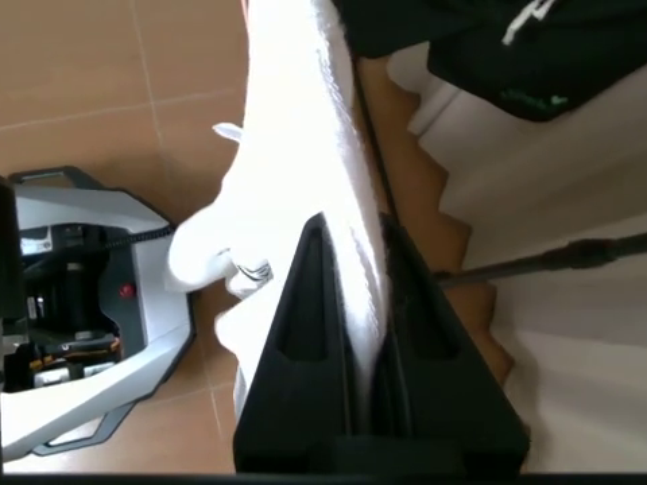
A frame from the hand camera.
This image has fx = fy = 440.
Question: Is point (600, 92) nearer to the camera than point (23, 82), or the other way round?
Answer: Point (600, 92).

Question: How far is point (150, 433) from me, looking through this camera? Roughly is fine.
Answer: 114 cm.

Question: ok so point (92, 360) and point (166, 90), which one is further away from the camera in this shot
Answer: Point (166, 90).

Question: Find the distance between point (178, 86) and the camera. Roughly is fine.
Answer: 118 cm.

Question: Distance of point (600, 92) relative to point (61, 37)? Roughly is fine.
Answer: 126 cm.

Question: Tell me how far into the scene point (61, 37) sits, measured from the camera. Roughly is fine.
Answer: 112 cm.

